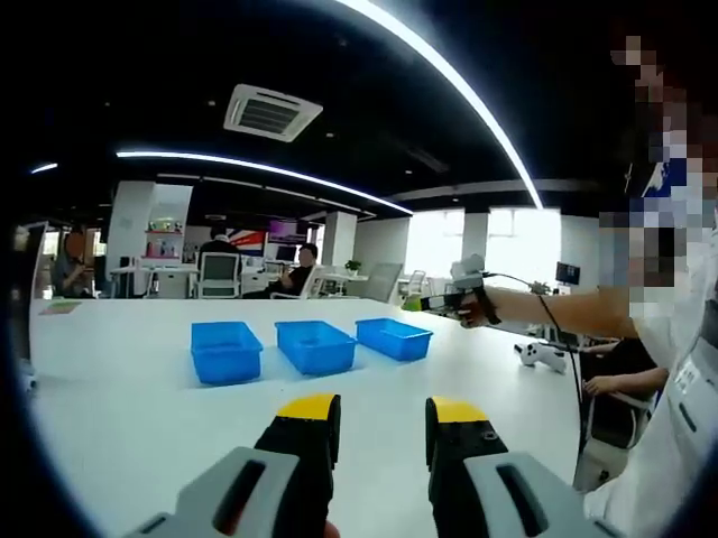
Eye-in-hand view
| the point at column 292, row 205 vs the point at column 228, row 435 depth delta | 4.96 m. |
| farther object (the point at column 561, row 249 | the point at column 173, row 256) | The point at column 561, row 249. |
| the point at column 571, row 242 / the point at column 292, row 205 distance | 5.82 m. |
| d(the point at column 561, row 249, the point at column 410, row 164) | 2.88 m. |
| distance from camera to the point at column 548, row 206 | 3.16 m. |
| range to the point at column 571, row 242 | 2.94 m. |
